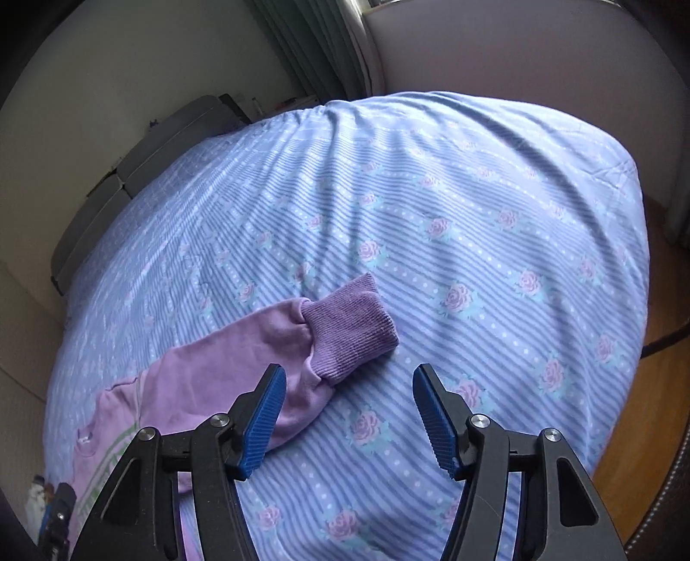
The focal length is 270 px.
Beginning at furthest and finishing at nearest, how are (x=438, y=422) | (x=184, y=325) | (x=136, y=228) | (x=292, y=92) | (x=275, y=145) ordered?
(x=292, y=92)
(x=136, y=228)
(x=275, y=145)
(x=184, y=325)
(x=438, y=422)

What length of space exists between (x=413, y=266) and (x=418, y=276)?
1.1 cm

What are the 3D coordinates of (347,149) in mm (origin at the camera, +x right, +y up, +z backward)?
(-1, 213, -341)

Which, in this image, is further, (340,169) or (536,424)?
(340,169)

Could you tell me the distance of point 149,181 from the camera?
121.4cm

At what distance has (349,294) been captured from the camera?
0.18 metres

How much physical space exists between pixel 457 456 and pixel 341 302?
0.13 m

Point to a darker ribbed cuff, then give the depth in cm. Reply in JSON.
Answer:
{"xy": [352, 328], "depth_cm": 17.0}

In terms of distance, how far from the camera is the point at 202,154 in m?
1.06

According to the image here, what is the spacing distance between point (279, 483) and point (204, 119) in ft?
6.47

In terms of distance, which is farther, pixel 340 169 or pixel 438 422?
pixel 340 169

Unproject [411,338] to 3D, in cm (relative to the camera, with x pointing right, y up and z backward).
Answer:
(4.1, -2.7, -17.0)

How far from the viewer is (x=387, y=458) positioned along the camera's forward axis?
0.14 meters

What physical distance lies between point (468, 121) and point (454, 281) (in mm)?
303

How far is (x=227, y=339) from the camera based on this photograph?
0.23 meters

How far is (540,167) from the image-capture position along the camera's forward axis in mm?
218

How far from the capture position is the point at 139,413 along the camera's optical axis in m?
0.21

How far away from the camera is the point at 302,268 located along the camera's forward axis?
243 millimetres
